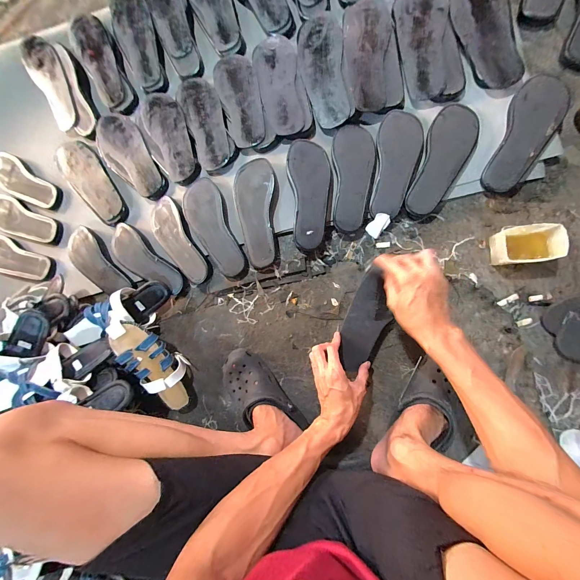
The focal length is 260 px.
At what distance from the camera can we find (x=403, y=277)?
16.25 inches

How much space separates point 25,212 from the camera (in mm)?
700

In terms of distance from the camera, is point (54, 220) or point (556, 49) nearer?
point (556, 49)

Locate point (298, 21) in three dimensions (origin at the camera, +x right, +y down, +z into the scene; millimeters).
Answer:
(20, -618, 600)

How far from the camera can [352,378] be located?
510mm

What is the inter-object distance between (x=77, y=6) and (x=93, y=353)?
0.948 meters

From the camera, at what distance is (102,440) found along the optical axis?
0.341 metres

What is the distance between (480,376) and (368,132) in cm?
51.2

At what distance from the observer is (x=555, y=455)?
28.5cm

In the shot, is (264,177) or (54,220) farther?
(54,220)

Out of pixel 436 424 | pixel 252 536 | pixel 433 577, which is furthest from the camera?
pixel 436 424

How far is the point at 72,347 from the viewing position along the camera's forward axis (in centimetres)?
57.7

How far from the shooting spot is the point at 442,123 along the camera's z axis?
52.6 cm

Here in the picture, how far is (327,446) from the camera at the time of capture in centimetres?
41.4

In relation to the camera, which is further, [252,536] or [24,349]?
[24,349]

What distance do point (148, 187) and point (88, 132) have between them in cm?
24.5

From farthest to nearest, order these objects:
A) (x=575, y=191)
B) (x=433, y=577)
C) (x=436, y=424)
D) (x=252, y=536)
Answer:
1. (x=575, y=191)
2. (x=436, y=424)
3. (x=252, y=536)
4. (x=433, y=577)

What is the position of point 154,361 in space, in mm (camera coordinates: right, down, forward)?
(-297, 156, 570)

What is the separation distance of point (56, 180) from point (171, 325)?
0.500m

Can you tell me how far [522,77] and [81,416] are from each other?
3.154ft

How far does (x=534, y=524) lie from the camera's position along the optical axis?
0.179 meters

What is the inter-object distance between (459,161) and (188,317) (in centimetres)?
67.8

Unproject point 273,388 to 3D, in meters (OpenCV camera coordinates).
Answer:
(-0.035, 0.208, 0.551)
